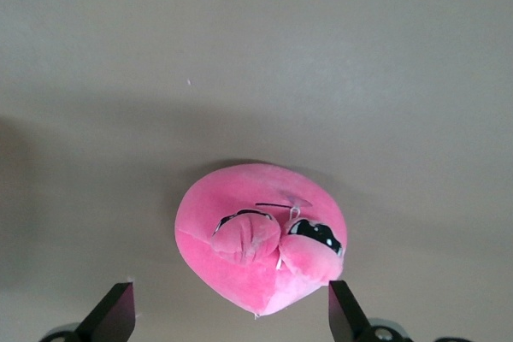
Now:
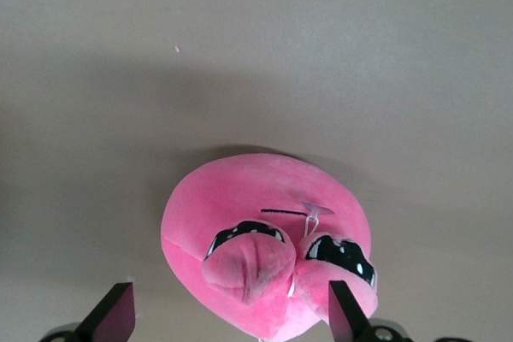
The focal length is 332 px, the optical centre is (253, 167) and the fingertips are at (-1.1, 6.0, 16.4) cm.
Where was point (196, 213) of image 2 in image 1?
[204, 207]
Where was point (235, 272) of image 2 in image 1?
[235, 241]
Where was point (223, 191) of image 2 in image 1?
[226, 191]
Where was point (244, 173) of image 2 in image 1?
[242, 177]
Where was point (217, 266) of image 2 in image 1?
[222, 237]
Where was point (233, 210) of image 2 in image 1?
[234, 204]
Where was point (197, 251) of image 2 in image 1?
[205, 236]
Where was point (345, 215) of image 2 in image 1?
[323, 210]
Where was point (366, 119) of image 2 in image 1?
[342, 137]
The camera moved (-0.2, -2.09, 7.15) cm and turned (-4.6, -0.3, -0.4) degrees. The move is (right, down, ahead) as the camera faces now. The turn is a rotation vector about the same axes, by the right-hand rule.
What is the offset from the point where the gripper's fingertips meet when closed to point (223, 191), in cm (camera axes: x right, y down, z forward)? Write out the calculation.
Match in image 1: (226, 191)
Lens distortion: small
With the camera's turn undone = (226, 191) rotated by (4.6, 0.3, 0.4) degrees = (228, 164)
Disparity in y = 164 - 191 = -27 px
Pixels from centre = 164 - 167 = -3 px
Depth = (focal length · move down - pixels from centre · move ahead) / disparity = (332 · (-2.09) - (-3) · 7.15) / (-27) = (-693.88 - (-21.45)) / (-27) = -672.43 / (-27) = 24.9 cm
Right of the camera = (x - centre x) · depth / focal length = (223 - 253) · 24.9 / 332 = -2.2 cm
Down from the camera = (y - centre y) · depth / focal length = (191 - 167) · 24.9 / 332 = 1.8 cm
Offset = (right, down, depth) - fingertips = (-2.2, 1.8, 24.9) - (-1.1, 6.0, 16.4) = (-1.1, -4.2, 8.5) cm
If I closed now, would that point be between the fingertips? no
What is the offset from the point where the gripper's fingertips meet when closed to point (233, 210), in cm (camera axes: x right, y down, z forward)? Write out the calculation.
Match in image 1: (234, 204)
Lens distortion: small
With the camera's turn undone = (234, 204) rotated by (4.6, 0.3, 0.4) degrees = (236, 177)
Disparity in y = 177 - 210 = -33 px
Pixels from centre = 177 - 167 = 10 px
Depth = (focal length · move down - pixels from centre · move ahead) / disparity = (332 · (-2.09) - 10 · 7.15) / (-33) = (-693.88 - 71.5) / (-33) = -765.38 / (-33) = 23.2 cm
Right of the camera = (x - centre x) · depth / focal length = (233 - 253) · 23.2 / 332 = -1.4 cm
Down from the camera = (y - centre y) · depth / focal length = (210 - 167) · 23.2 / 332 = 3.0 cm
Offset = (right, down, depth) - fingertips = (-1.4, 3.0, 23.2) - (-1.1, 6.0, 16.4) = (-0.3, -3.0, 6.8) cm
If I closed now, would that point be between the fingertips? no
